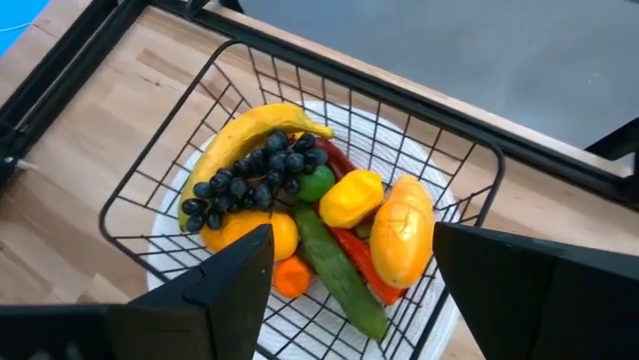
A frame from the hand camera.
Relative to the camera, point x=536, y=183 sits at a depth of 0.363 meters.
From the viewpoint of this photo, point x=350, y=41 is 1.492 meters away.
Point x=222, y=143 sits 0.338 meters from the camera.
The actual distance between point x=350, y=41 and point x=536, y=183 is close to 1.306 meters.
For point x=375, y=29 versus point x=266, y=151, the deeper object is point x=375, y=29.
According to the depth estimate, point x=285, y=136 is 0.331 meters from the camera.
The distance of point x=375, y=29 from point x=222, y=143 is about 1.368 meters.
